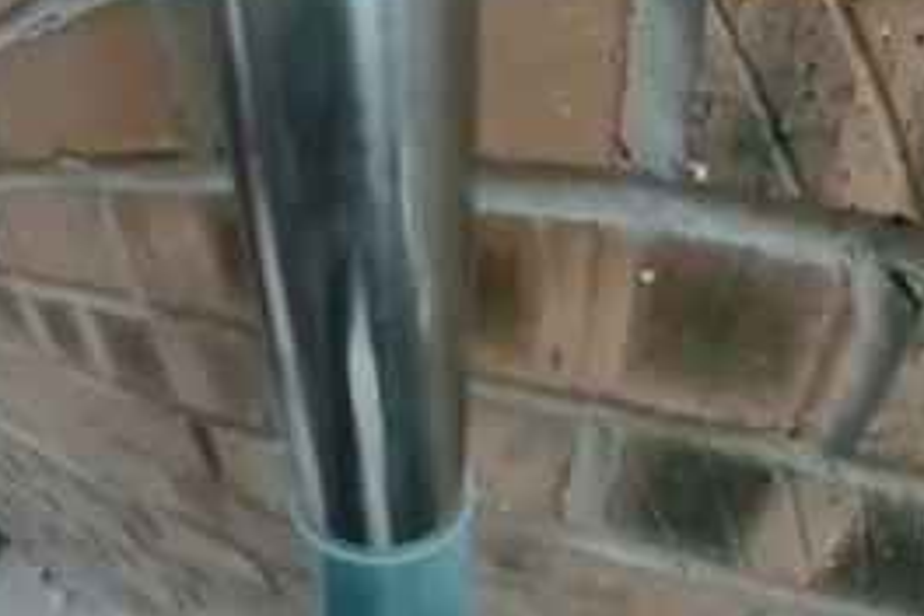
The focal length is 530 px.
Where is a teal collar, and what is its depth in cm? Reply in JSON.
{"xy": [383, 596], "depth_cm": 8.0}
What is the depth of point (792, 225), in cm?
9.3
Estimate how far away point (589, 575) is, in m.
0.191
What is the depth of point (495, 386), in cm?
15.6
